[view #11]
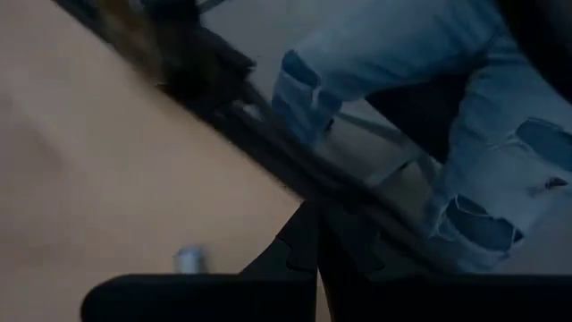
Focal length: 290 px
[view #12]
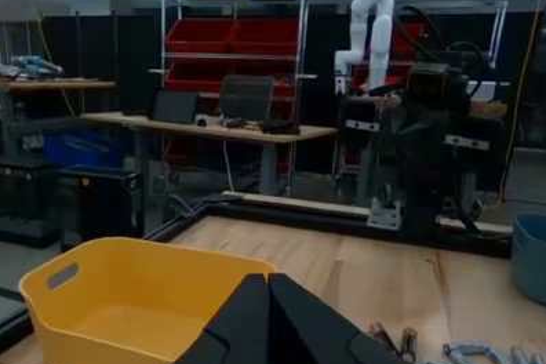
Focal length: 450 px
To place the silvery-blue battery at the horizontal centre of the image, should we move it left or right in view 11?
right
